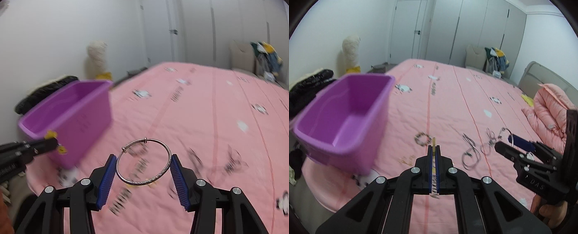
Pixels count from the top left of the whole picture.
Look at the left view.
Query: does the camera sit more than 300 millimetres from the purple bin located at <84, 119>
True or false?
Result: true
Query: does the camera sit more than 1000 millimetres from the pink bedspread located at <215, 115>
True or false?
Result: false
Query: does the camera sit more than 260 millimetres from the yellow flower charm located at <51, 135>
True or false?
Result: false
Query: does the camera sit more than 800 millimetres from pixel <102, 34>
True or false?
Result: true
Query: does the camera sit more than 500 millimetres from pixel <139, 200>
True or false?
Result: false
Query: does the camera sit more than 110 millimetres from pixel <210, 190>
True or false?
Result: false
